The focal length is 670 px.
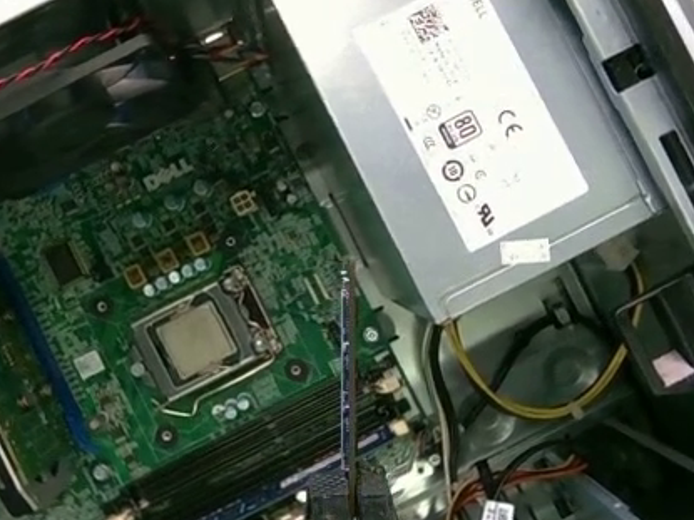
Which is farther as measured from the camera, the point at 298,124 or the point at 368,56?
the point at 298,124

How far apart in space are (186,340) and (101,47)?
0.565ft

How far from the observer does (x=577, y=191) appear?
210 mm

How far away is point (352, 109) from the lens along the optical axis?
0.678 feet

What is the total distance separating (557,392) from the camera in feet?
1.19

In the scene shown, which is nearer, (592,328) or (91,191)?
(91,191)

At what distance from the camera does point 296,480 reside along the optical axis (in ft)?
1.09

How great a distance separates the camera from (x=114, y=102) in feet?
0.82

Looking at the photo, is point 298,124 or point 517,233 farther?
point 298,124

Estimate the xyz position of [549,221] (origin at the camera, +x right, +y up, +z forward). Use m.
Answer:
(0.063, 0.012, 0.209)

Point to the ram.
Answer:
(347, 375)

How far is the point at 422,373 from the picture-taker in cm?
35.5

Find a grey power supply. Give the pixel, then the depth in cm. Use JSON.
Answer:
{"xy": [480, 117], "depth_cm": 20.8}

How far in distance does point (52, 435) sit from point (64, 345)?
52 mm

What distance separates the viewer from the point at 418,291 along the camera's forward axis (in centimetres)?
20.7

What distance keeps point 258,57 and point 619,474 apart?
24.8 cm

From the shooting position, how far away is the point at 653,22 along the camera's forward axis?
0.643 ft

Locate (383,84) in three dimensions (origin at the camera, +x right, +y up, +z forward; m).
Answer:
(0.011, 0.055, 0.207)

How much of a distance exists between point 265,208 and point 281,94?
0.06 meters
